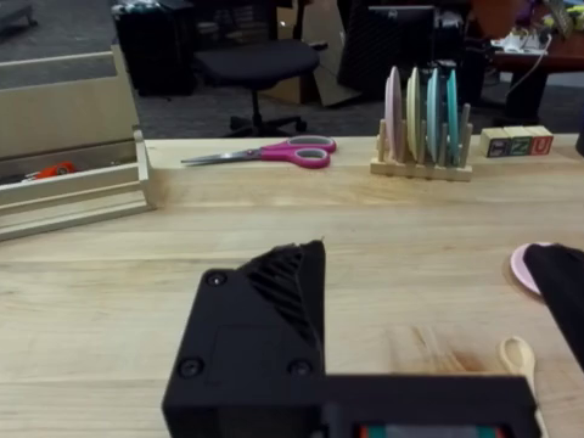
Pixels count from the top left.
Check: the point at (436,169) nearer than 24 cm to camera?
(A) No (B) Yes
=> A
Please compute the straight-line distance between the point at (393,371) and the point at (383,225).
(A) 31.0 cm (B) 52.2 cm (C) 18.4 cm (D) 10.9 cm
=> C
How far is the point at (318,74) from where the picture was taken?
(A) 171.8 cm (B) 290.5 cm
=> B
